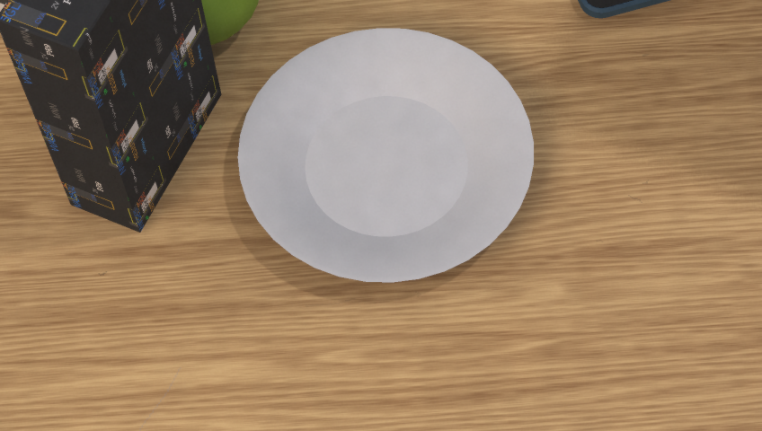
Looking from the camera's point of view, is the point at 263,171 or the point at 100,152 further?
the point at 263,171

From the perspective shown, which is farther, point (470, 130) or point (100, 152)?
point (470, 130)

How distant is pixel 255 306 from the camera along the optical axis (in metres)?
0.79

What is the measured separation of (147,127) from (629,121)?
0.813ft

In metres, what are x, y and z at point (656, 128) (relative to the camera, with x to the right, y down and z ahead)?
(0.142, -0.045, 0.829)

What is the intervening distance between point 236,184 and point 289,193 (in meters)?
0.03

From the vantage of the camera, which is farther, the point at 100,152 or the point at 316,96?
the point at 316,96

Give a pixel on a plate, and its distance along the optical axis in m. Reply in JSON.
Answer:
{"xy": [385, 154], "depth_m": 0.822}

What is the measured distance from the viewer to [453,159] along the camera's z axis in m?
0.82

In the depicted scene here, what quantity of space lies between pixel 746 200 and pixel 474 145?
139mm

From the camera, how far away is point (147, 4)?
2.348 ft

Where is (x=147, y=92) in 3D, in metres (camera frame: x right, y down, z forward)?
(-0.109, -0.057, 0.752)

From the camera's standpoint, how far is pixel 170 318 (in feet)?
2.58

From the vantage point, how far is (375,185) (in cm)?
81.3

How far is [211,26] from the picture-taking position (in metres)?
0.82

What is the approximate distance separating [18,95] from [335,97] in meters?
0.17

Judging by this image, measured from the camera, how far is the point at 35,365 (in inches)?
30.54

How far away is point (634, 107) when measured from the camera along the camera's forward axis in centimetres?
83.6
